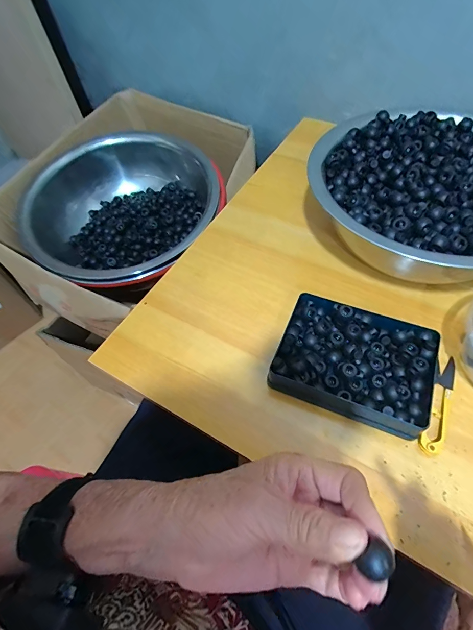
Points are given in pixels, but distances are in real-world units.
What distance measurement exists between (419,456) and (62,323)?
2.104 feet

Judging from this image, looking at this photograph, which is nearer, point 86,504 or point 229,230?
point 86,504

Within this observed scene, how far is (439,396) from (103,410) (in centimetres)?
75.5

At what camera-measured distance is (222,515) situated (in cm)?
18.2

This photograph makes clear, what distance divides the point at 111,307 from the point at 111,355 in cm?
12.5

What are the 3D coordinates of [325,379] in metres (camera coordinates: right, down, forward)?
(0.088, 0.064, 0.329)

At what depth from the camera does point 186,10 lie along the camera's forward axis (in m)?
0.683

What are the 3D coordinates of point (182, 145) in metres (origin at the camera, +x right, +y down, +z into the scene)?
(-0.092, -0.290, 0.571)

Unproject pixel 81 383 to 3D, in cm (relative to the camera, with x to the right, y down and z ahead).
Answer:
(-38.8, 17.2, 83.5)

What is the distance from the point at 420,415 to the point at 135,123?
78.8cm

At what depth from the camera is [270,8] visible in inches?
20.73

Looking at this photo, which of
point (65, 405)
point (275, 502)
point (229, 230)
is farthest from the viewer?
point (65, 405)

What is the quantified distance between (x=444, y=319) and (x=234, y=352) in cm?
23.8

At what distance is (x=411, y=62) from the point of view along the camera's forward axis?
51.1cm

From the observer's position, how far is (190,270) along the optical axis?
436 millimetres

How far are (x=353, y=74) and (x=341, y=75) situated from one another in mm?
18

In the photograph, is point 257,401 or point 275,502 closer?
point 275,502

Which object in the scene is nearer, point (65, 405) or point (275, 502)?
point (275, 502)

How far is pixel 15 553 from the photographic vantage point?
221 mm

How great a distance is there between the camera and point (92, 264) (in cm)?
55.8

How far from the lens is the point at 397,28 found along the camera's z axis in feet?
1.602

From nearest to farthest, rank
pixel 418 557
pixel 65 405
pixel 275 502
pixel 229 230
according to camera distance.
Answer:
pixel 275 502 < pixel 418 557 < pixel 229 230 < pixel 65 405

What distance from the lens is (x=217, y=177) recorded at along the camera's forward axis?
0.570 m
